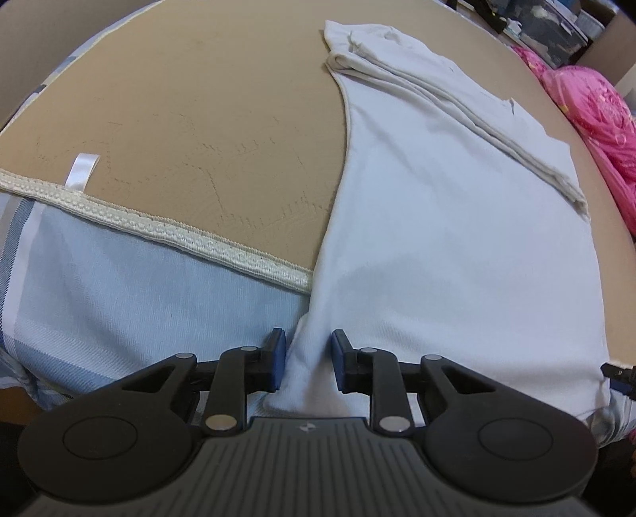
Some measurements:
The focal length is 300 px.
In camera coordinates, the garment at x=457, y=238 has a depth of 233 millimetres.
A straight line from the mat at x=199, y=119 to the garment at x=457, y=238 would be 239 millimetres long.
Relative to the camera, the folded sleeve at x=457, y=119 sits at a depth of 312 millimetres.
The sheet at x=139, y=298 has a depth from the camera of 142 millimetres.
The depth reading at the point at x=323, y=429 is 61 millimetres.
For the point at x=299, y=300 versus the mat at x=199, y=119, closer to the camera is the point at x=299, y=300.
